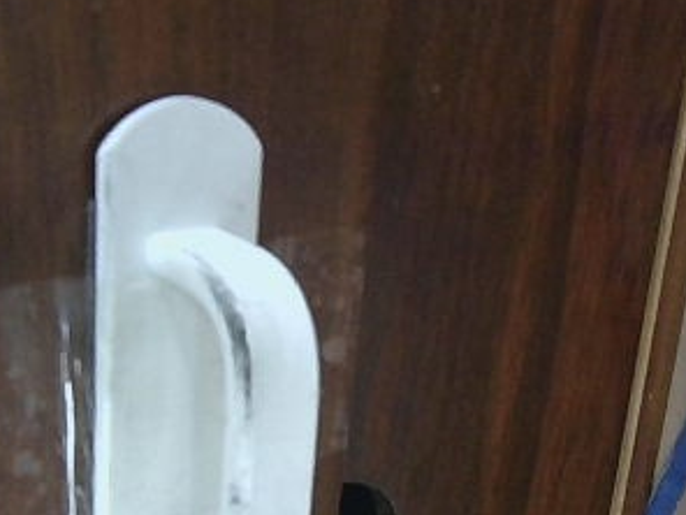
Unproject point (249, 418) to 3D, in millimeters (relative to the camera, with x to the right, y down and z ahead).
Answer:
(-14, 24, 158)

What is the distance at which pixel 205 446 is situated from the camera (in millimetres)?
191

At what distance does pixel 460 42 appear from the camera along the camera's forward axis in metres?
0.214

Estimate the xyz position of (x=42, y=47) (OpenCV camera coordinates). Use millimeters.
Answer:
(-44, -30, 163)

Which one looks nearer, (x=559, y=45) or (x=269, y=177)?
(x=269, y=177)

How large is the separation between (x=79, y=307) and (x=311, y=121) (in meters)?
0.053

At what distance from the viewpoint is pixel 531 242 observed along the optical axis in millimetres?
242

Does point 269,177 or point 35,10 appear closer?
point 35,10

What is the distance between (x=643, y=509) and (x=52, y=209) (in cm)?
19.6

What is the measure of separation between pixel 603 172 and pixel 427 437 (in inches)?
2.93

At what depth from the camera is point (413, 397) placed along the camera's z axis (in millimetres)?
231

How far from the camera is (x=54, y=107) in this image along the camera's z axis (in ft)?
0.545

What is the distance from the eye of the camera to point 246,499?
0.529ft

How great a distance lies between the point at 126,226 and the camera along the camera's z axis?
17.2 centimetres

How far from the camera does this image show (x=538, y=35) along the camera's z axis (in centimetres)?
22.7

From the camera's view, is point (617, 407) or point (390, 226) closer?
point (390, 226)
